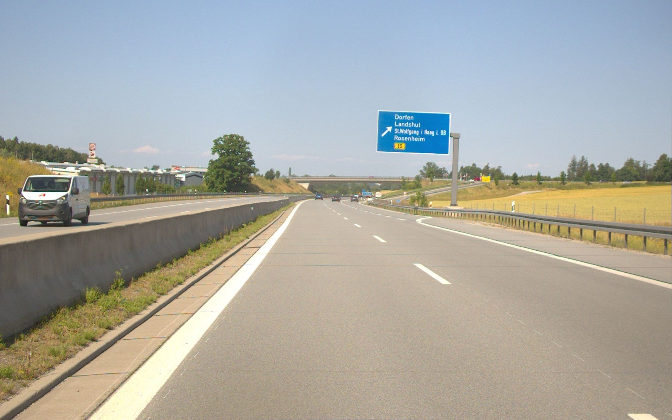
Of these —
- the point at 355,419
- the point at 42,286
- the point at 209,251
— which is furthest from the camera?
the point at 209,251

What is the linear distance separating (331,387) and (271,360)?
1505 millimetres

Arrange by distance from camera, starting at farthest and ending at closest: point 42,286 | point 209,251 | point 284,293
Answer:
1. point 209,251
2. point 284,293
3. point 42,286

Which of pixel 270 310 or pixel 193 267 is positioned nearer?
pixel 270 310

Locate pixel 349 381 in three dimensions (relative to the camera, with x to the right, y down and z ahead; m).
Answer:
(0.12, 1.42, 9.76)

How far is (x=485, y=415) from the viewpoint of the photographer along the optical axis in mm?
8268

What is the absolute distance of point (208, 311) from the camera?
15.1m

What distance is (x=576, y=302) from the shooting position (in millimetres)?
17069

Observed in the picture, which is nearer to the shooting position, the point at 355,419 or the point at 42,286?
the point at 355,419

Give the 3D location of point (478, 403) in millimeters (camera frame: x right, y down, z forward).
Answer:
(1057, 1434, 8761)

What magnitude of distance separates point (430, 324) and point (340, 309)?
182cm

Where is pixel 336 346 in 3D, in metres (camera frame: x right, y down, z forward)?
(0.03, 1.40, 11.99)

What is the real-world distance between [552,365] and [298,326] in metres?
3.83

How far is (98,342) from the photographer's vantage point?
11.8 metres

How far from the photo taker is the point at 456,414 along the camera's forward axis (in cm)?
841

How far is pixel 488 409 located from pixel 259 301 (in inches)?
328

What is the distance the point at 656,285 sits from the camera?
20.3m

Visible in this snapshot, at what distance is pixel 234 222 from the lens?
40.1 meters

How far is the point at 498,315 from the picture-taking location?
596 inches

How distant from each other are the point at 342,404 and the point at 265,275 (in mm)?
13175

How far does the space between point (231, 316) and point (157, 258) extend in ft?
22.7

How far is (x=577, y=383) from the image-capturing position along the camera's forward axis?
9.78m

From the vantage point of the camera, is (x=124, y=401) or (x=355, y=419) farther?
(x=124, y=401)
